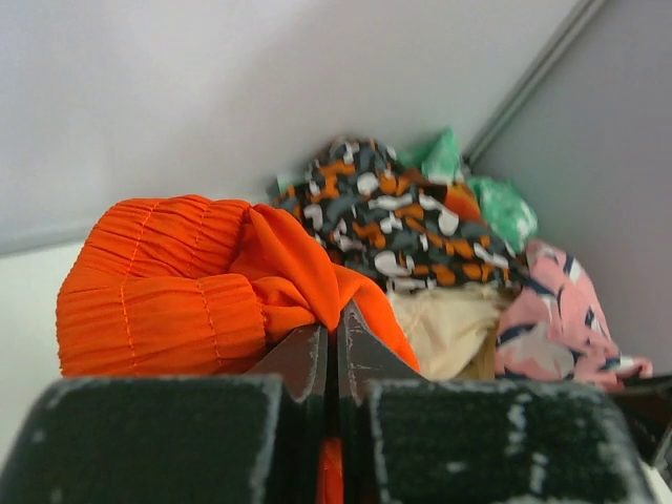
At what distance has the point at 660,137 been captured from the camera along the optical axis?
0.619m

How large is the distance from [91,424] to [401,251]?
20.87 inches

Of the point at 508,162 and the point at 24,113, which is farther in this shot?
the point at 508,162

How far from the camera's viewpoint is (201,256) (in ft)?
0.410

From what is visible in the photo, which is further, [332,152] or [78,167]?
[332,152]

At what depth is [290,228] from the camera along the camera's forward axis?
4.82 inches

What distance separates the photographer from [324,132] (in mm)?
651

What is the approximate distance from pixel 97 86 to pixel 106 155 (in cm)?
10.4

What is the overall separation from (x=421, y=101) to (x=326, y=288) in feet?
2.135

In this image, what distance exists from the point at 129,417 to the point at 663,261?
2.745 feet

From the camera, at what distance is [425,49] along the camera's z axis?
587mm

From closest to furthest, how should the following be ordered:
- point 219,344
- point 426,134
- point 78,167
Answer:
point 219,344 → point 78,167 → point 426,134

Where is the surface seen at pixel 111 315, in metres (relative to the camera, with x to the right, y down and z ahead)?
(-0.055, 0.015, 0.100)

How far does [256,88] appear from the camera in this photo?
0.519 metres

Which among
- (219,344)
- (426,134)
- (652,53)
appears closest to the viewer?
(219,344)

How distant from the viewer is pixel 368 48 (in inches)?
21.23

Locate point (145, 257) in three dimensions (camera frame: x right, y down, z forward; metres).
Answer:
(-0.056, 0.001, 0.119)

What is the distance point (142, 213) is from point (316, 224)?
0.495 metres

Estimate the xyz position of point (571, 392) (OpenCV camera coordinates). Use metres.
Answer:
(0.019, 0.011, 0.032)

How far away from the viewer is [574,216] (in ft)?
2.518

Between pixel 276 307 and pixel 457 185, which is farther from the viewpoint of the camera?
pixel 457 185

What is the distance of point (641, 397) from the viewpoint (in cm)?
35.5

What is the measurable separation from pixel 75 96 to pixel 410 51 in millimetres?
429
